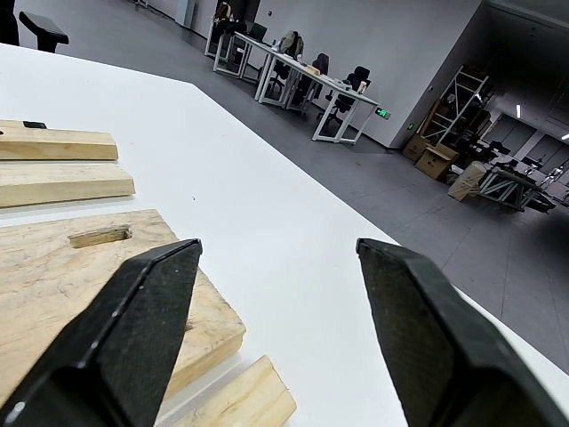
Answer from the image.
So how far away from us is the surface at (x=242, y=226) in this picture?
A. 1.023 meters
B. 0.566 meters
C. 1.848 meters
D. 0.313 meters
D. 0.313 meters
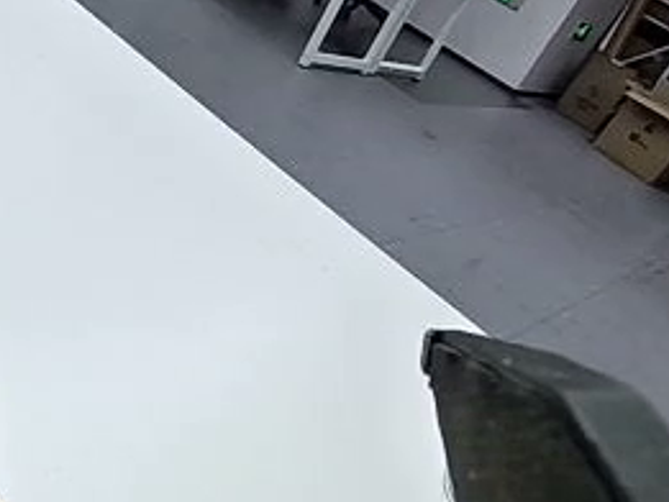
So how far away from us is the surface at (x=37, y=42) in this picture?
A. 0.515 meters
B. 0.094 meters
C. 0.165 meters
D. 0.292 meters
A. 0.515 meters
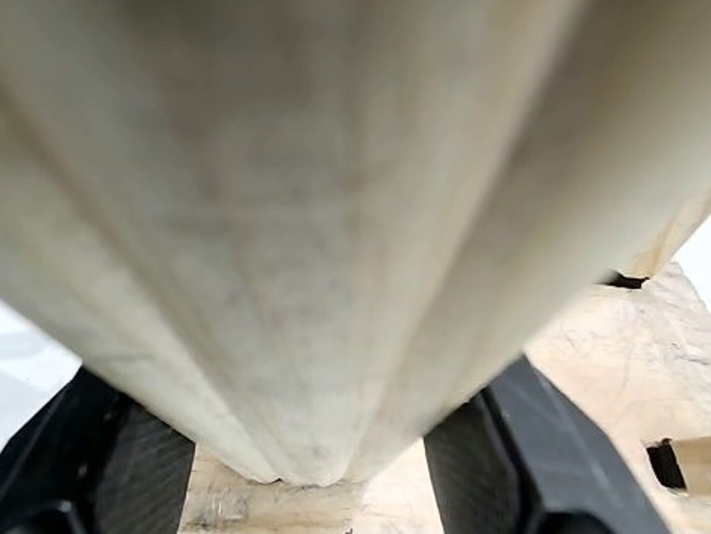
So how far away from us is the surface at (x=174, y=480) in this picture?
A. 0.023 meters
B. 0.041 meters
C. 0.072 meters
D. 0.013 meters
C. 0.072 meters
